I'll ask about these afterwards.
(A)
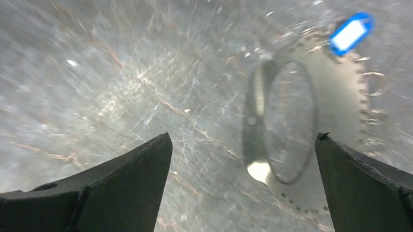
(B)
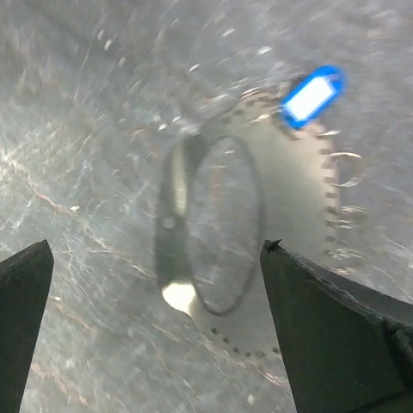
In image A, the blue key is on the right.
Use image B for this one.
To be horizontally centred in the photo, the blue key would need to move left.
